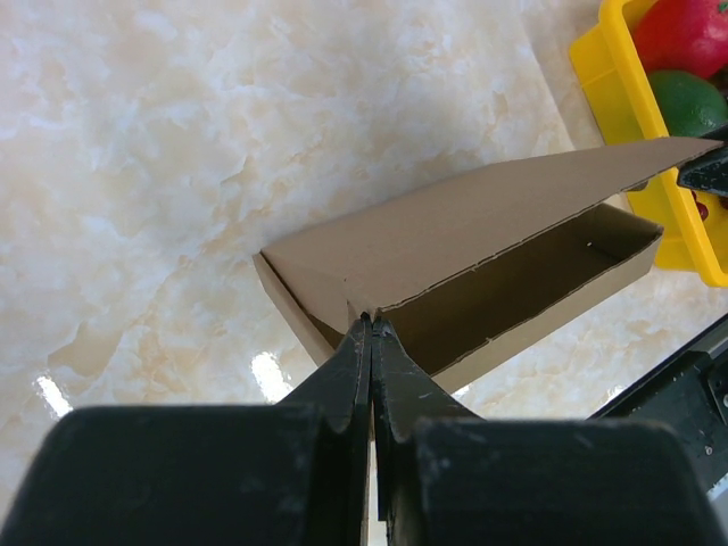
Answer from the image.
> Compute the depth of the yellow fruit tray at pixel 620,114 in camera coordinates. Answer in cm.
36.1 centimetres
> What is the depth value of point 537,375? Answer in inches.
14.7 inches
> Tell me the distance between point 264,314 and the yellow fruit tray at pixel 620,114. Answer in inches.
12.8 inches
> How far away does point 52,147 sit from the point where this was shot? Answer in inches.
10.5 inches
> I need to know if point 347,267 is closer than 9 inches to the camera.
yes
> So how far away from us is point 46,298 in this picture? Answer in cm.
26.6 centimetres
